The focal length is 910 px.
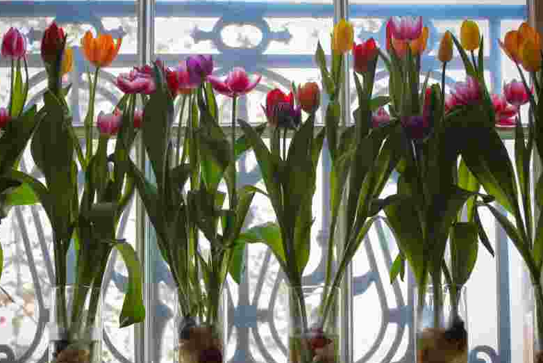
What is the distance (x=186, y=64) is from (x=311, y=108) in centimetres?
21

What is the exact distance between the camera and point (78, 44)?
171 cm

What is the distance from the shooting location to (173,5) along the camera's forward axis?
172cm

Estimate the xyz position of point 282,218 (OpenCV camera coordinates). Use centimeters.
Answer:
(2, 6, 144)

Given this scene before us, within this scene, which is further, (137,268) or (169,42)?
(169,42)

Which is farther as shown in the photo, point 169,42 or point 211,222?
point 169,42

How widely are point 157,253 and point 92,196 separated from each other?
19 cm

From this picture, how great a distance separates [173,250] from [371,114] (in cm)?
39

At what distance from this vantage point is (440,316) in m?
1.42

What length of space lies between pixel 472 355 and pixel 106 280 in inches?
26.1

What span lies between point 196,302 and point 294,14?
1.99 feet

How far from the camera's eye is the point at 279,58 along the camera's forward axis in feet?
5.61

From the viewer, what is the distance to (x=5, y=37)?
1477 millimetres

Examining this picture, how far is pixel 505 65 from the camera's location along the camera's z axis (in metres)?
1.71

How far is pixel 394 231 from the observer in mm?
1468

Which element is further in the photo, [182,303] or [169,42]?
[169,42]

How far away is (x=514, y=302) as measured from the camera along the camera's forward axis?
5.33 ft

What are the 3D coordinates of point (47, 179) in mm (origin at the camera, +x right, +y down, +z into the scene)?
(-357, -3, 1444)

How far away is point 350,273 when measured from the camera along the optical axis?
1596 millimetres

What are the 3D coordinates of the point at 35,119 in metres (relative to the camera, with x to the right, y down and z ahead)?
(-0.39, -0.10, 1.49)

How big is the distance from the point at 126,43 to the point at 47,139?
344 mm
